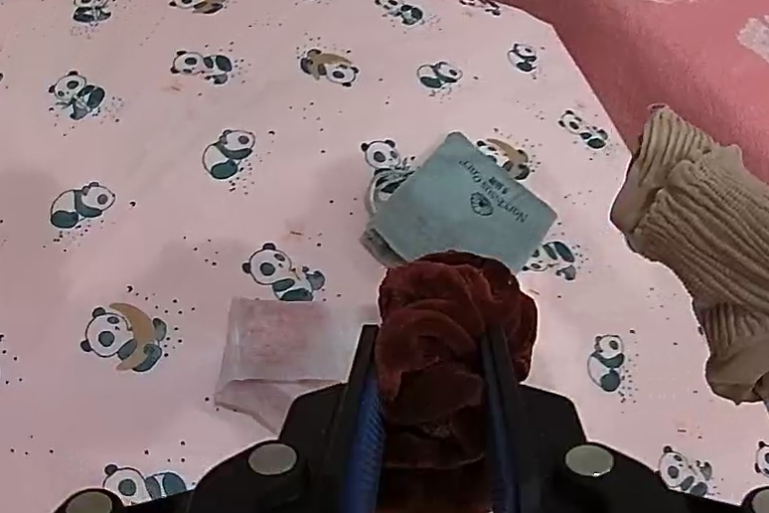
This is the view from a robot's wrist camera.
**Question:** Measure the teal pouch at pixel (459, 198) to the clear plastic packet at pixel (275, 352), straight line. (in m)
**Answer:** 0.130m

